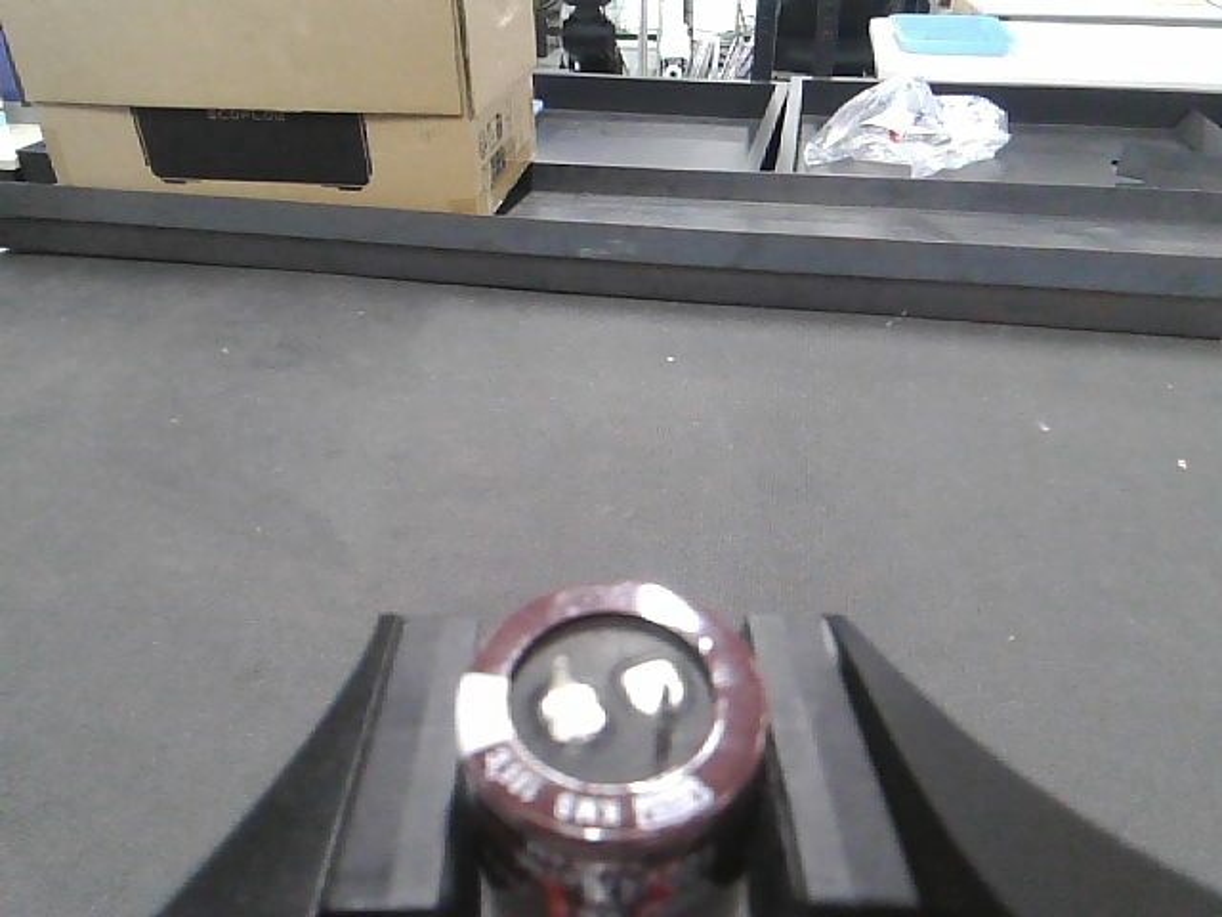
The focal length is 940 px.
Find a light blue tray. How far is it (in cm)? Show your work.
Location: (949, 35)
Edges: (894, 32), (1010, 37)
Size in the image = √((1010 − 894)² + (37 − 32)²) = 116 px
True size ≈ 25.3 cm
Distance from the camera = focal length × true size / size in the image = 940 × 25.3 / 116 = 205.0 cm
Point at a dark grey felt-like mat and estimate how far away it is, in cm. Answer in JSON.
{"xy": [611, 440], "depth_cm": 73.9}
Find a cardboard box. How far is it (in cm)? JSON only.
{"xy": [270, 86], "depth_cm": 87.4}
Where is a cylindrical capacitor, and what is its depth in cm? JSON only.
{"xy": [611, 734], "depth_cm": 9.0}
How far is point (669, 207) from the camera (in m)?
1.14
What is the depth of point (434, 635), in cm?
10.4
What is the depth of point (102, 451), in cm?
73.2
